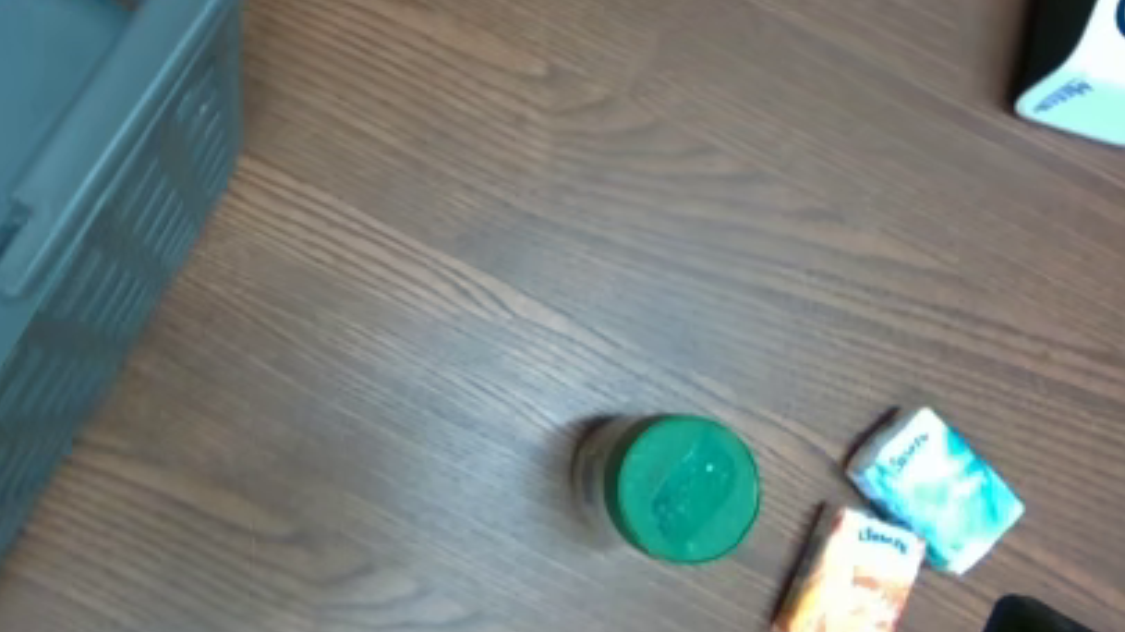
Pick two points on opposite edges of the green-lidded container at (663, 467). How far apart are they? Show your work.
Physical size ≈ 6.3 cm
Opposite edges: (666, 417), (666, 561)
Size in pixels = 561 - 417 = 144 px
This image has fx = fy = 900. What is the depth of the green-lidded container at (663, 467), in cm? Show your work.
Depth = focal length × physical size / size in pixels = 900 × 6.3 / 144 = 39.4 cm
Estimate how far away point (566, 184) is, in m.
0.493
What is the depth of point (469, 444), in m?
0.474
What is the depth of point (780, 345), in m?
0.493
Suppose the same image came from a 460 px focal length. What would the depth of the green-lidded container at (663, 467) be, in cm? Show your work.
Depth = focal length × physical size / size in pixels = 460 × 6.3 / 144 = 20.1 cm
